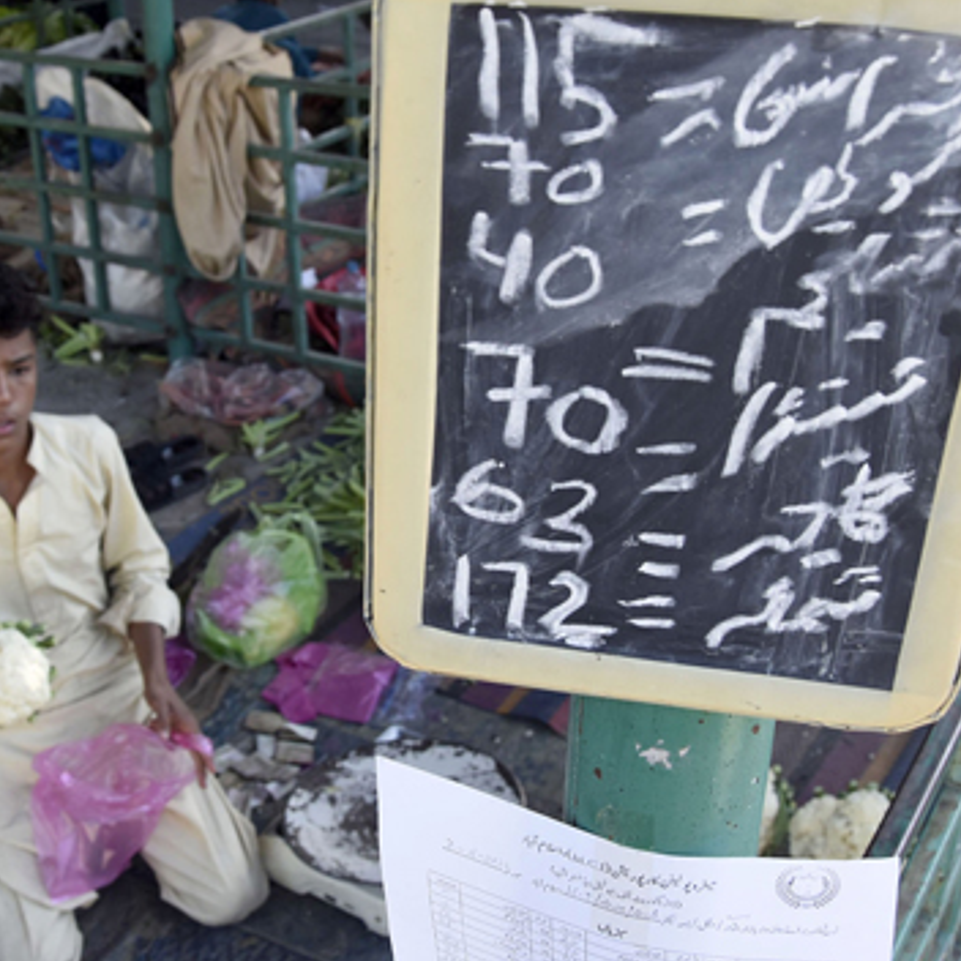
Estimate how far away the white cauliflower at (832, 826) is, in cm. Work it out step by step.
Endpoints: (788, 823), (881, 823)
True size ≈ 20.4 cm
Size in pixels = 881 - 788 = 93 px
Focal length ≈ 1350 px
Distance = focal length * true size / size in pixels = 1350 * 20.4 / 93 = 296.1 cm
